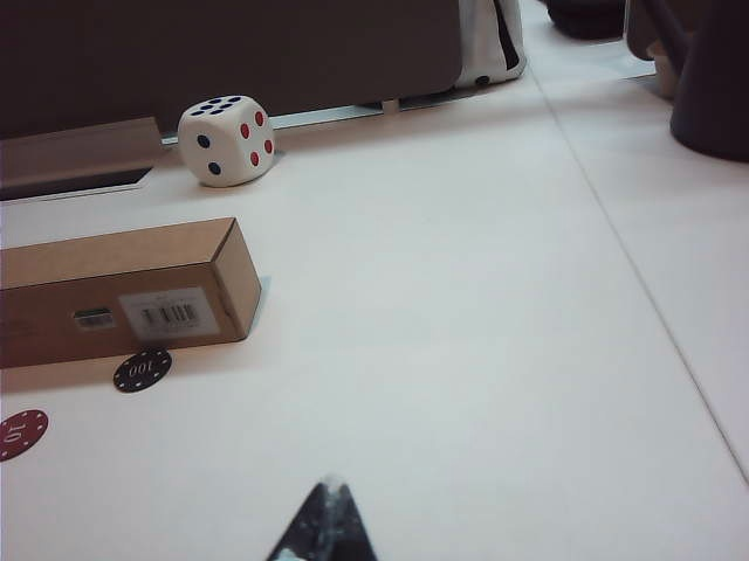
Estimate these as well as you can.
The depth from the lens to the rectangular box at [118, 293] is 35.8 cm.
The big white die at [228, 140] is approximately 11.0 cm in width.
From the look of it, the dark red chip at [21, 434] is 33.6 cm from the camera.
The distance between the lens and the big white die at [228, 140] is 58.4 cm.
